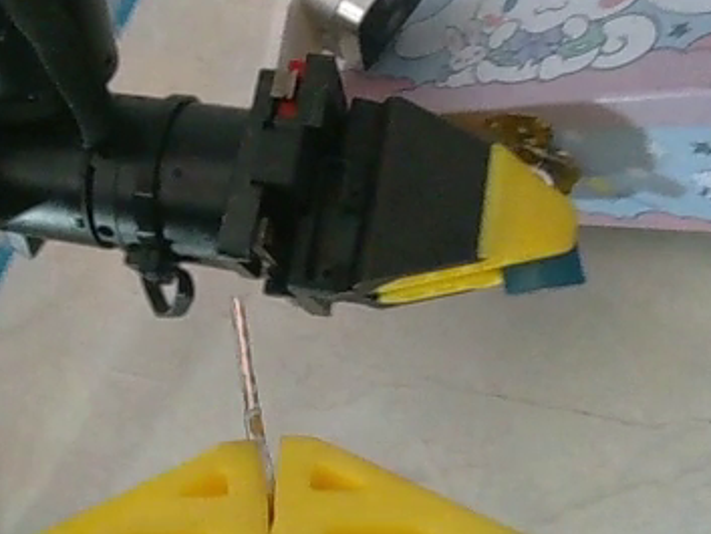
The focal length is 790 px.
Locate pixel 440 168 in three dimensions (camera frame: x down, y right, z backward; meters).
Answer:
(-0.030, 0.025, -0.239)

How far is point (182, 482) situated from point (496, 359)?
0.864ft

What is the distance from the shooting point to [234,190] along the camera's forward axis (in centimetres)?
22.0

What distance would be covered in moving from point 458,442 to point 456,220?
0.13m

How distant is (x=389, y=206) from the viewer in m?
0.24

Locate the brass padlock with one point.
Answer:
(520, 129)

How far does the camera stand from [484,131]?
0.26m

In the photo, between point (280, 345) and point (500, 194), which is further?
point (280, 345)

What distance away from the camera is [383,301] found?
0.890 feet

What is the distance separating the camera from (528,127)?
0.25 meters

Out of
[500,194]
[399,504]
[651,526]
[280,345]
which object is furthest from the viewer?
[280,345]

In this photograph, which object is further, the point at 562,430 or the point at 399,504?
the point at 562,430

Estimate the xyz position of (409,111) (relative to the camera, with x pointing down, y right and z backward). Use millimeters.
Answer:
(-48, 16, -243)

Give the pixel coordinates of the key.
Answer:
[250,375]

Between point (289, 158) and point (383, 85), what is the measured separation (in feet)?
0.26

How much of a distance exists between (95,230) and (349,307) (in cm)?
16.4

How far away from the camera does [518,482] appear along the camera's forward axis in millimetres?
310

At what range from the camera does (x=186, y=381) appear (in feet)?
1.52

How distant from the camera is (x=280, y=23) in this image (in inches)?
9.80
